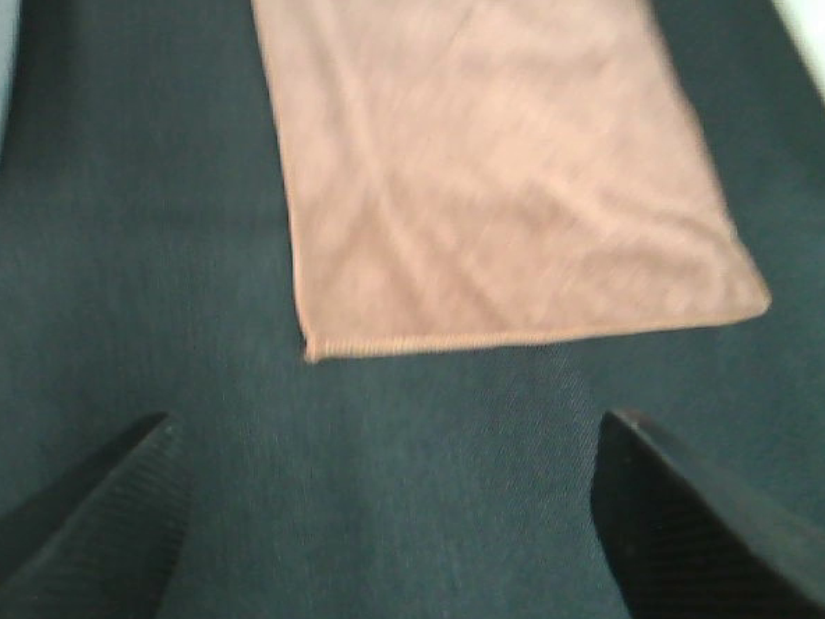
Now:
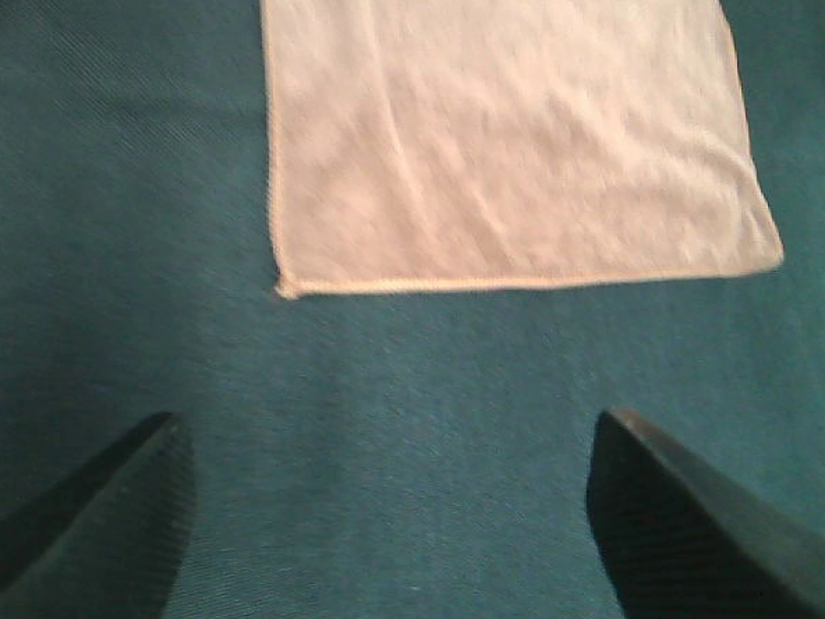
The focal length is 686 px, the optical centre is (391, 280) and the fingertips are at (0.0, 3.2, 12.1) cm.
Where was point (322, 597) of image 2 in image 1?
out of view
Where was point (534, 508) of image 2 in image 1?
[550, 541]
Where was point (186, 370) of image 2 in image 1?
[230, 424]
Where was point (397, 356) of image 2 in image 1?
[413, 405]
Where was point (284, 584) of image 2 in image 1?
[325, 608]
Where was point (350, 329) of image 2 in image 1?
[369, 383]
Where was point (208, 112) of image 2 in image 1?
[240, 216]
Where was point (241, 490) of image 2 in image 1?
[283, 525]
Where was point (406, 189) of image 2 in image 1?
[407, 266]
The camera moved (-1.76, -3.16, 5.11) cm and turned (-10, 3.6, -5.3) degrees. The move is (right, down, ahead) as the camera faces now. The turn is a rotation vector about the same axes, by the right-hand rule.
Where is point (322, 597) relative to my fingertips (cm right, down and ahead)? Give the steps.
In image 1: out of view, so can't triangulate
Estimated depth ≈ 26.9 cm
Right of the camera = (x - centre x) * depth / focal length = (322 - 391) * 26.9 / 686 = -2.7 cm
Down from the camera = (y - centre y) * depth / focal length = (597 - 280) * 26.9 / 686 = 12.4 cm
Offset = (right, down, depth) - fingertips = (-2.7, 12.4, 26.9) - (0.0, 3.2, 12.1) = (-2.7, 9.2, 14.8) cm
Would the fingertips close on that exact spot? no
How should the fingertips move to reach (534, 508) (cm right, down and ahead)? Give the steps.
In image 1: (550, 541)
Lens distortion: small
Corrected for the turn = (550, 541) rotated by (10, -3.6, 5.3) degrees = (481, 420)
Parallax in y = 420 - 508 = -88 px
Pixels from centre = 420 - 280 = 140 px
Depth = (focal length * move down - pixels from centre * move ahead) / parallax = (686 * (-3.16) - 140 * 5.11) / (-88) = (-2167.76 - 715.4) / (-88) = -2883.16 / (-88) = 32.8 cm
Right of the camera = (x - centre x) * depth / focal length = (534 - 391) * 32.8 / 686 = 6.8 cm
Down from the camera = (y - centre y) * depth / focal length = (508 - 280) * 32.8 / 686 = 10.9 cm
Offset = (right, down, depth) - fingertips = (6.8, 10.9, 32.8) - (0.0, 3.2, 12.1) = (6.8, 7.7, 20.7) cm
Would the fingertips close on that exact spot? no
